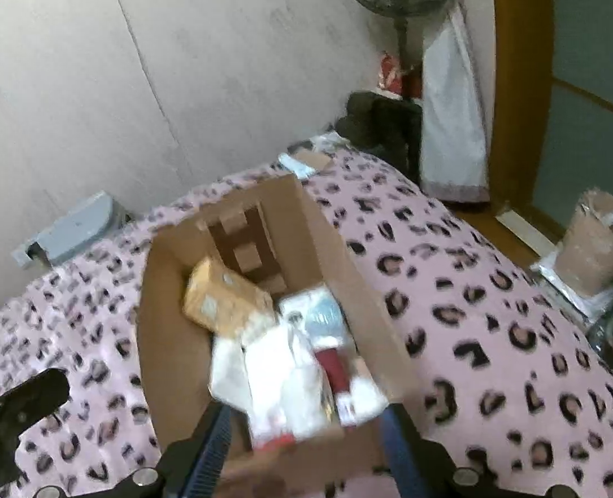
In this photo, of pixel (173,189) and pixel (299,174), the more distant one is pixel (173,189).
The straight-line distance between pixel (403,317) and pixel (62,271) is 26.3 inches.
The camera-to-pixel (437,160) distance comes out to 47.1 inches.
